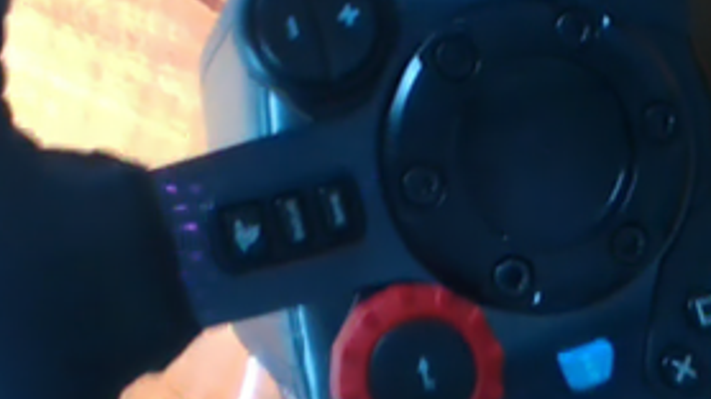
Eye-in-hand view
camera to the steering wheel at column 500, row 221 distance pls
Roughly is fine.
It's 23 centimeters away.
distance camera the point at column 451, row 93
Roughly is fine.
About 23 centimeters.
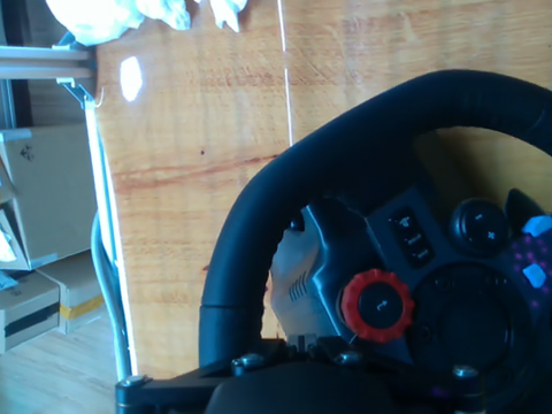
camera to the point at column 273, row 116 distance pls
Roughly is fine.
It's 49 centimeters away.
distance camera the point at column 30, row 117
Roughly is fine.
About 187 centimeters.
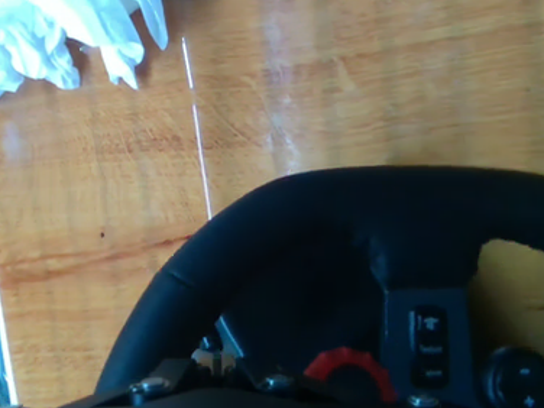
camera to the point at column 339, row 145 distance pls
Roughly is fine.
It's 42 centimeters away.
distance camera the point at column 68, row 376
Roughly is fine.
About 57 centimeters.
